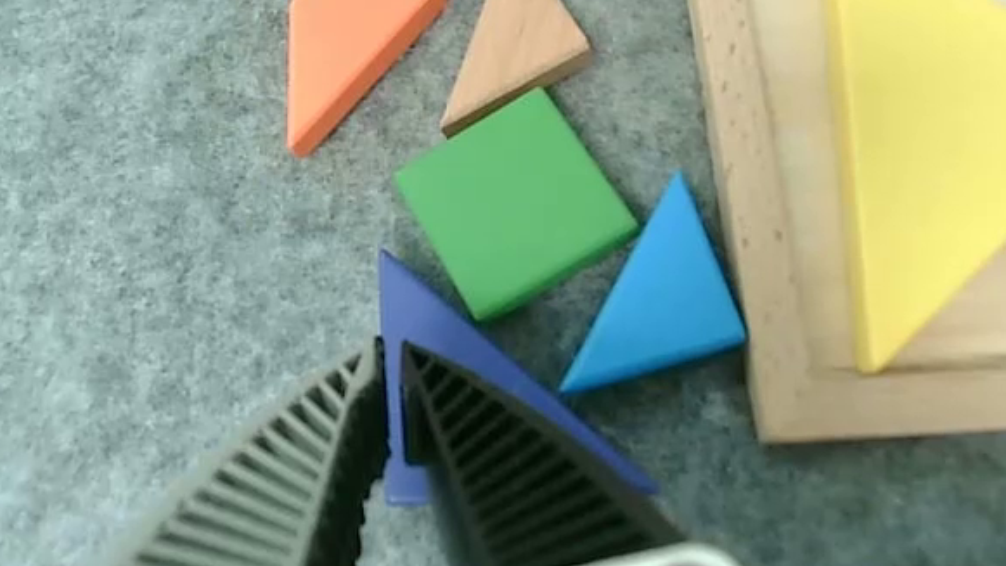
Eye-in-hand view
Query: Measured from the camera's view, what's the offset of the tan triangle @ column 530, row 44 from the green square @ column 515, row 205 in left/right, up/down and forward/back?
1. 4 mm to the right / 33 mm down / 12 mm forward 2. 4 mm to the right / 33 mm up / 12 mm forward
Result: 2
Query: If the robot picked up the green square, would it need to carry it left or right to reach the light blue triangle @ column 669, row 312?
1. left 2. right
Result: 2
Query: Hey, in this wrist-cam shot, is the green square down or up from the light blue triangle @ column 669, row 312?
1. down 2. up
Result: 2
